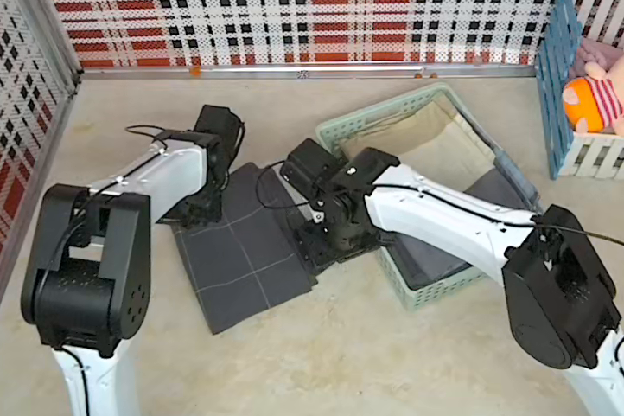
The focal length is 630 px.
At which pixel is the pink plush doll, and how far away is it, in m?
(619, 84), 0.987 m
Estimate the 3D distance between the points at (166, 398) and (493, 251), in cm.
53.7
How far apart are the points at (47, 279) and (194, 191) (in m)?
0.212
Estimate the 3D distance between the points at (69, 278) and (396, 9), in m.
0.822
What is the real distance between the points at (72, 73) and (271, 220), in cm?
54.9
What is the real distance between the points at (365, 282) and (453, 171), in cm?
22.4
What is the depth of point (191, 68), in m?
1.277
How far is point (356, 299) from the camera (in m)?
0.939
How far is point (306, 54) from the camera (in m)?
1.287
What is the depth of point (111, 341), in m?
0.548
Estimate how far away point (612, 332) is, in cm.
60.2
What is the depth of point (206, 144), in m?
0.742
